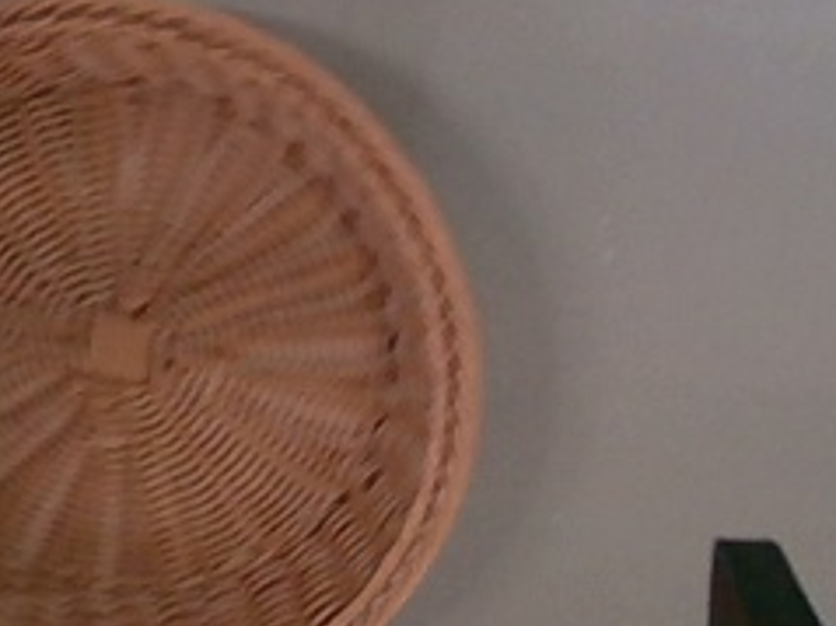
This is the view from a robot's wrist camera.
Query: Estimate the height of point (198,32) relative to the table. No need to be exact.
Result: 2 inches
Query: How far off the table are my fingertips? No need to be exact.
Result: 15 inches
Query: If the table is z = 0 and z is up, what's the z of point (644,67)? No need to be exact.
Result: 0 inches
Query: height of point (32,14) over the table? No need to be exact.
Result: 2 inches
